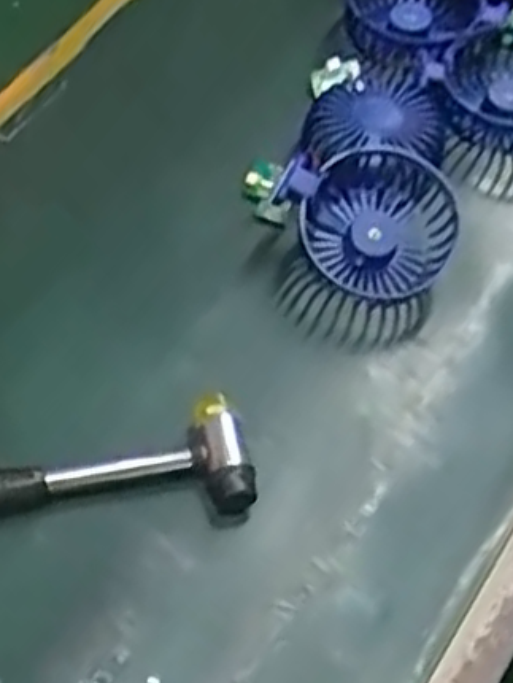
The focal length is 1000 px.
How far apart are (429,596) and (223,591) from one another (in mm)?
103

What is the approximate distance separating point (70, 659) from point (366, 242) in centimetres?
29.0

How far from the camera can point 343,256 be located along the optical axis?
59.7cm

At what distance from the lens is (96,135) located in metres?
0.664

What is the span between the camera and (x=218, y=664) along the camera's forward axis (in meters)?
0.461

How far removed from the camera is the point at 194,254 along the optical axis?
24.95 inches

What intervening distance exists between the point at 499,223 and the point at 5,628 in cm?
40.2

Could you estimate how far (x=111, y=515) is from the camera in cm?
50.2

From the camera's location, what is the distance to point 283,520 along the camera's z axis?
1.670 feet

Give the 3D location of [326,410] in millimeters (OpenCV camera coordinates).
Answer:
(38, 38, 548)

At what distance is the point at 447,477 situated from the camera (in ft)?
1.727

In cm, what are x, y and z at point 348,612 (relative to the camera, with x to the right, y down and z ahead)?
(4.6, 13.3, 48.5)

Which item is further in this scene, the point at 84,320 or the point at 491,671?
the point at 84,320

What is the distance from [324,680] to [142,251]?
0.973 feet

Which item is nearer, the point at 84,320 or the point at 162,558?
the point at 162,558

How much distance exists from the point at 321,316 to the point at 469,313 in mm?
84

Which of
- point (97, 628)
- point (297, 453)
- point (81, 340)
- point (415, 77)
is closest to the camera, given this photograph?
point (97, 628)

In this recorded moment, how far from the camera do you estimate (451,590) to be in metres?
0.498

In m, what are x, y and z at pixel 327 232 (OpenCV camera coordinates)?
(0.041, -0.061, 0.597)

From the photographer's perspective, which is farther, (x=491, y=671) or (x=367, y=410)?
(x=367, y=410)

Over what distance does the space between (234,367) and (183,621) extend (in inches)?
6.04

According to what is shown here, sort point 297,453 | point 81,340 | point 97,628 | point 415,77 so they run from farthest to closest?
point 415,77
point 81,340
point 297,453
point 97,628

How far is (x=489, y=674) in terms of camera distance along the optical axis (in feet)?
1.547
